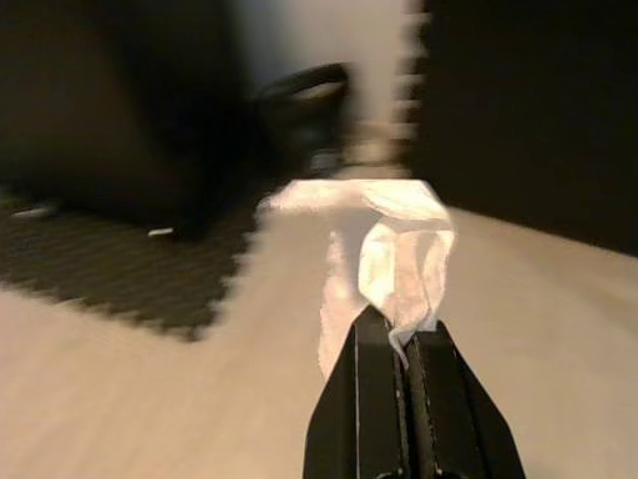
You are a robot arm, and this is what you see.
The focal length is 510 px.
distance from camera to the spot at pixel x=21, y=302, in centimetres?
93.6 centimetres
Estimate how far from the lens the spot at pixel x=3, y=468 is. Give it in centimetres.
80.1 centimetres
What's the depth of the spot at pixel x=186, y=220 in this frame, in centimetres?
92.3 centimetres
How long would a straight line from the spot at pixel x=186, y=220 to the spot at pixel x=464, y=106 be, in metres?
0.514 metres
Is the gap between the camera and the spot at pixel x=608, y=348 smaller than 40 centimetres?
No
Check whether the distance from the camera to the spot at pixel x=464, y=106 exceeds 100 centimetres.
No
